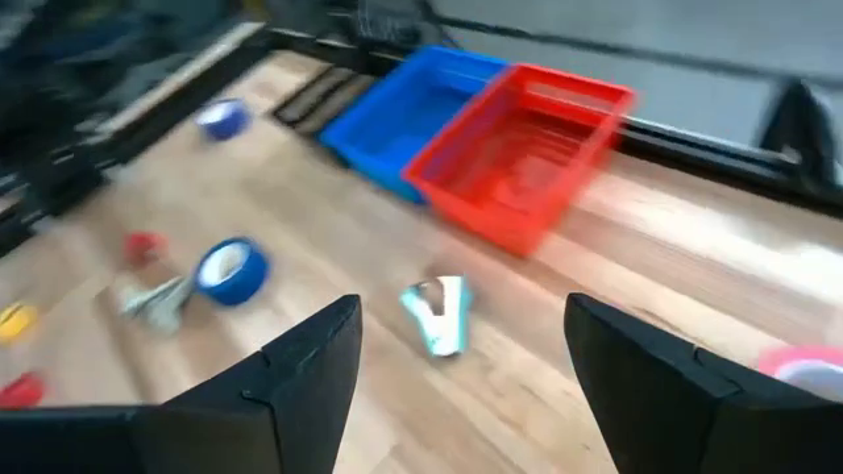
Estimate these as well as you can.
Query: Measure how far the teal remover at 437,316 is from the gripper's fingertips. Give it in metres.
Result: Around 0.189 metres.
